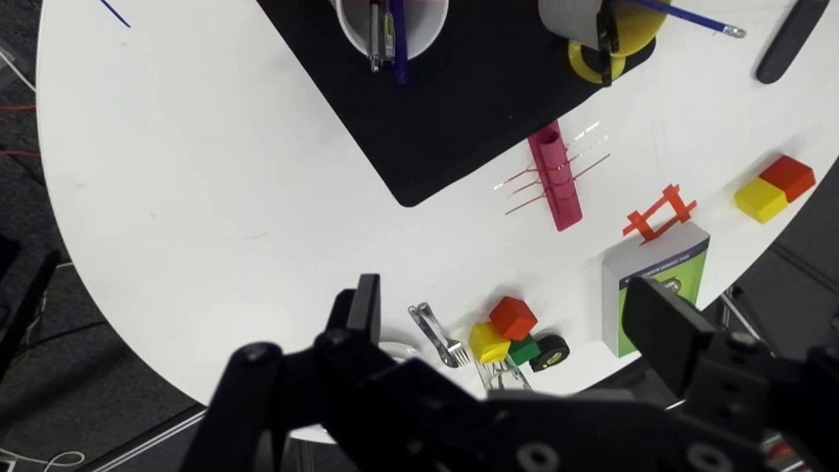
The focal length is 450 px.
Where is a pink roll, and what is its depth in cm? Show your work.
Location: (558, 170)
Endpoints: (540, 181), (571, 172)
Apparent size = sqrt((571 - 540)^2 + (181 - 172)^2) = 32 px
Real size: about 4.1 cm
Distance from the camera = focal length * real size / apparent size = 450 * 4.1 / 32 = 57.7 cm
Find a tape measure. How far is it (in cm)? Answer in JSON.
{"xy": [551, 352], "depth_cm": 85.0}
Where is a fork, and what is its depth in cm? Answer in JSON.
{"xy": [445, 335], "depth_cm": 77.0}
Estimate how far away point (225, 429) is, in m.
0.083
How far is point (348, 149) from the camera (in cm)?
51.3
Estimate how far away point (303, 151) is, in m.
0.498
